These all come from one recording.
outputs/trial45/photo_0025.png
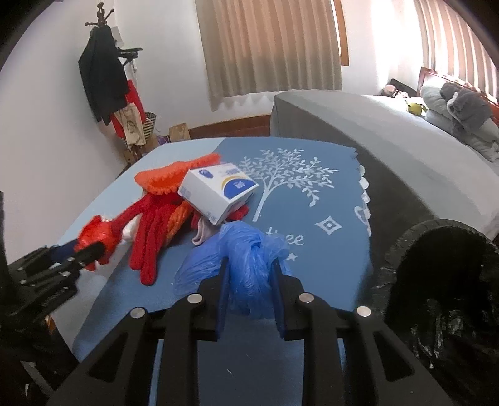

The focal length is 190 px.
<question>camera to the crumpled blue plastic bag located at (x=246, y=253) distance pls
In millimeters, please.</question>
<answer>112</answer>
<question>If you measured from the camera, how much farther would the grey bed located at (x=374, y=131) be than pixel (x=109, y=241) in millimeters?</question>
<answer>422</answer>
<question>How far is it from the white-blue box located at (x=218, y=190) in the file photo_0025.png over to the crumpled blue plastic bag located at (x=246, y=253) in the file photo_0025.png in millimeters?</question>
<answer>87</answer>
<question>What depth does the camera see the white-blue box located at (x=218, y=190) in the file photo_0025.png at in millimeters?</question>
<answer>181</answer>
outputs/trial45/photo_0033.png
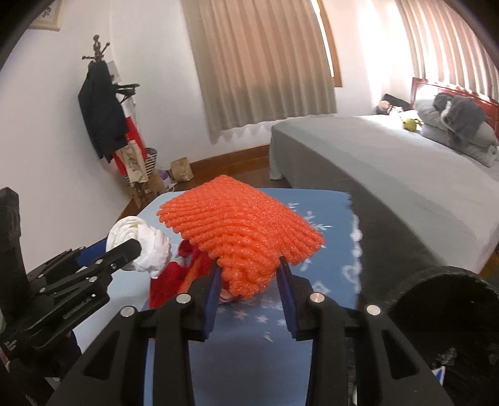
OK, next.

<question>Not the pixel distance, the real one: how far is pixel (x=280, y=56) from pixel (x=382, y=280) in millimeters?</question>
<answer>2204</answer>
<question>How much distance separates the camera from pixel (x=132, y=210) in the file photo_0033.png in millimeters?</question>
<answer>1629</answer>
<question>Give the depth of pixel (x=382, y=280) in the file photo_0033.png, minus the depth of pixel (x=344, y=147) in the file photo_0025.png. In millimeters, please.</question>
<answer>99</answer>
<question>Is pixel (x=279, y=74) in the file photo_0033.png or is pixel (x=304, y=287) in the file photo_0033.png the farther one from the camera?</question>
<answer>pixel (x=279, y=74) in the file photo_0033.png</answer>
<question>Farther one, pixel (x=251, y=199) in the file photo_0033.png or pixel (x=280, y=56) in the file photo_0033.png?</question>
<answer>pixel (x=280, y=56) in the file photo_0033.png</answer>
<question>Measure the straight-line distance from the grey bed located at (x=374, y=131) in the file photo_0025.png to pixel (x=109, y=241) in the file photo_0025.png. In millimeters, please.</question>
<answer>843</answer>
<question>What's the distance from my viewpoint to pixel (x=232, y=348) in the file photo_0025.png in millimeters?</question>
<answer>135</answer>
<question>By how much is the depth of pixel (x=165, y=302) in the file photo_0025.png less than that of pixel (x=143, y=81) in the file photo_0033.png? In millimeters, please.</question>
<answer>1328</answer>
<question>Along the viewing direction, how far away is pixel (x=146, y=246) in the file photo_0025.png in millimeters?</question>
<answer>196</answer>
